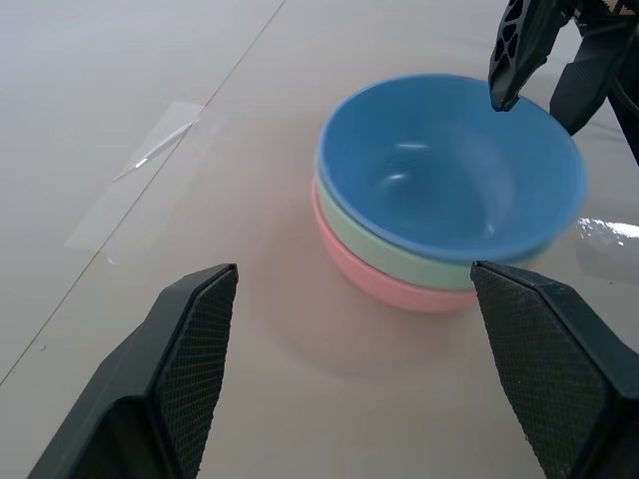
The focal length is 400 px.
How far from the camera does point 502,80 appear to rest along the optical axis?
201 mm

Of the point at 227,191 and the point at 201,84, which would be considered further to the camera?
the point at 201,84

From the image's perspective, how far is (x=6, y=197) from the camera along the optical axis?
0.968ft

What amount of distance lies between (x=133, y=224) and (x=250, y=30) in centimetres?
30.0

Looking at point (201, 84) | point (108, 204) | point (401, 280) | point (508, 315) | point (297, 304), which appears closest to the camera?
point (508, 315)

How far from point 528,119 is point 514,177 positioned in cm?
3.6

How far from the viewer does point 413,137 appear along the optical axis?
269 mm

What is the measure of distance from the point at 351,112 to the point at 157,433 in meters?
0.21

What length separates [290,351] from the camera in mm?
222

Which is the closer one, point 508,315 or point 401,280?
point 508,315

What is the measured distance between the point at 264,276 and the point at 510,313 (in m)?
0.19

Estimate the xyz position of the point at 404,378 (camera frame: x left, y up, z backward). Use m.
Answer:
(-0.046, -0.075, -0.212)

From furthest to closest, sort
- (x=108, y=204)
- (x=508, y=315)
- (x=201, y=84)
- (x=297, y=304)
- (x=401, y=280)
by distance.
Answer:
(x=201, y=84), (x=108, y=204), (x=297, y=304), (x=401, y=280), (x=508, y=315)

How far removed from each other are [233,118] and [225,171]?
70 mm

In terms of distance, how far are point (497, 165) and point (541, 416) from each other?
0.21 meters

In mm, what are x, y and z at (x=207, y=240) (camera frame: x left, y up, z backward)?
(77, 0, -271)

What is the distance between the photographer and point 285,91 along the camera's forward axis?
383 millimetres

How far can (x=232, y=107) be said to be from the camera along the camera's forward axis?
36.6 cm

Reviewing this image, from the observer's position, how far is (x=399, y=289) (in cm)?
19.9

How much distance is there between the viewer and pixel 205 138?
0.34m

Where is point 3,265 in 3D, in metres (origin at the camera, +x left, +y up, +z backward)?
(0.211, -0.017, -0.259)

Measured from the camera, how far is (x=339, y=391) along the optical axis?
0.21 metres
